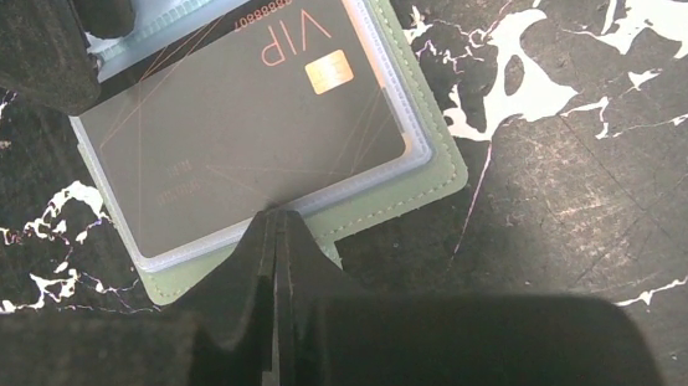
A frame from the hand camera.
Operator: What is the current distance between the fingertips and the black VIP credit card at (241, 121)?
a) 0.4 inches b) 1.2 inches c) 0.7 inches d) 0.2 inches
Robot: b
